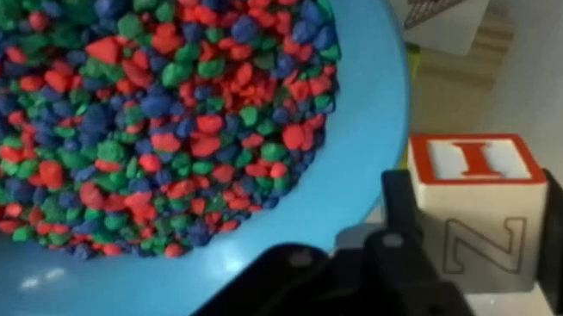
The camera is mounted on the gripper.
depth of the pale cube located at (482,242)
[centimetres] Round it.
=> Roughly 15 cm
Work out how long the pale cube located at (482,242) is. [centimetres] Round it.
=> Roughly 4 cm
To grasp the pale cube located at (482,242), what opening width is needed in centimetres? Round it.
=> Roughly 3 cm
